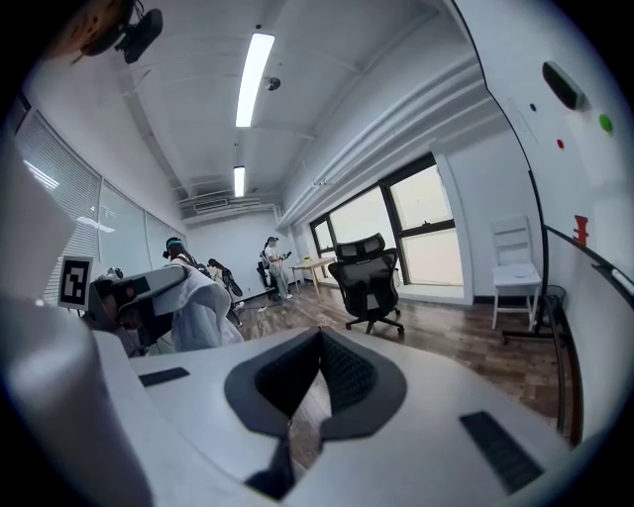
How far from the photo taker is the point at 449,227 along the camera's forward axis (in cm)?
144.7

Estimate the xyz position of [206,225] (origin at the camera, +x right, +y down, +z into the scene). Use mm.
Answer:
(-3408, -848, 3833)

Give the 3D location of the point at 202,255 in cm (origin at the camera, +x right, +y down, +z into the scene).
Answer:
(-341.2, 7.4, 370.1)

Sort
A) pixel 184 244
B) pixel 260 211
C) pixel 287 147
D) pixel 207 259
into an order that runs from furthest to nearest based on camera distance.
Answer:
pixel 260 211, pixel 207 259, pixel 184 244, pixel 287 147

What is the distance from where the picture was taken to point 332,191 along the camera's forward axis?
2716mm

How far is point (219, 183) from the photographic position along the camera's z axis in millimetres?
3279

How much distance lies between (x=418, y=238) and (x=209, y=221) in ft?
17.03

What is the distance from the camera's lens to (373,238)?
0.94 m

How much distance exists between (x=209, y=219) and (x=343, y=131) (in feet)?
13.90

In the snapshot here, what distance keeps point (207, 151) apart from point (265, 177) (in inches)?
68.16

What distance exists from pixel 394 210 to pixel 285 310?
2.62 m

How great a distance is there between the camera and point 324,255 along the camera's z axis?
4.19 m

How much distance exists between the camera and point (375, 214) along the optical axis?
2399mm

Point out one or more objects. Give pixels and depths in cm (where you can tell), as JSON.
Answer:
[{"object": "held clothing", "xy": [203, 312]}, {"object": "chair", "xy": [366, 272], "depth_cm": 106.5}]

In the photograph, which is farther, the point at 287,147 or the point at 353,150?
the point at 287,147

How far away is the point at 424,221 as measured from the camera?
1.74 meters

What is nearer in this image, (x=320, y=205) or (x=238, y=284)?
(x=320, y=205)

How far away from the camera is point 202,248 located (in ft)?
12.21
